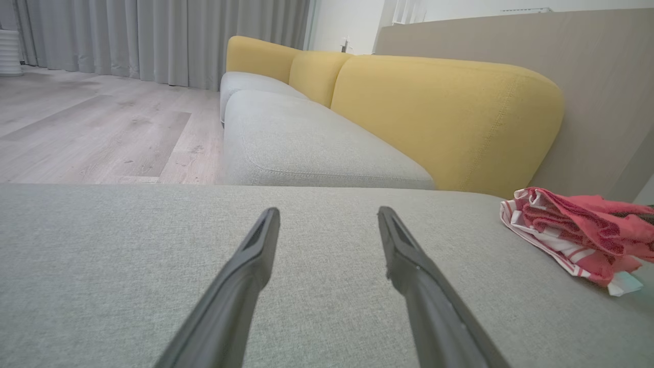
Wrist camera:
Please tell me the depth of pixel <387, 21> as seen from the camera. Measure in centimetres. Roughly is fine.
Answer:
~164 cm.
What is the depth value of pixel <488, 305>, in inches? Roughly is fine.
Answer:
~9 in.
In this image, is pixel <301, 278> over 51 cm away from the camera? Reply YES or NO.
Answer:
NO.
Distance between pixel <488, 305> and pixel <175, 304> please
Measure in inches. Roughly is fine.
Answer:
~10 in.
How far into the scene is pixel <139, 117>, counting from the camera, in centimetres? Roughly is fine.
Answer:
~163 cm.
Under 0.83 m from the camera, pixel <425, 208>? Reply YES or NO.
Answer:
YES.
